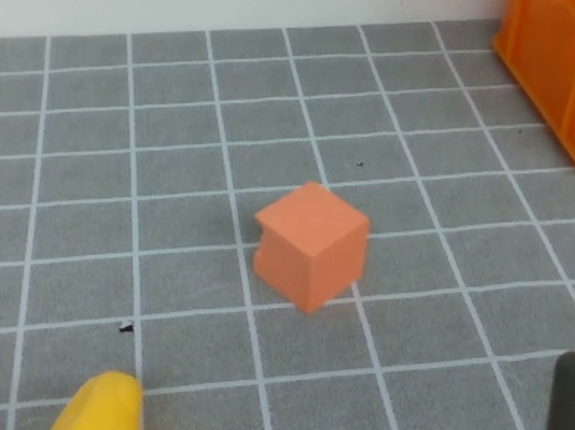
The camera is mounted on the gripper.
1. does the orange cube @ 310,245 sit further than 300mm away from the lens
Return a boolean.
true
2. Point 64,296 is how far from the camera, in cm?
approx. 39.2cm
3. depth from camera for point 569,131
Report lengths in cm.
approx. 47.5cm
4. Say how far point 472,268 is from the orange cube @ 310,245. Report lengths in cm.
approx. 9.0cm
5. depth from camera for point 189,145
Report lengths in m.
approx. 0.477m
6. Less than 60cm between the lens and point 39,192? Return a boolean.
true
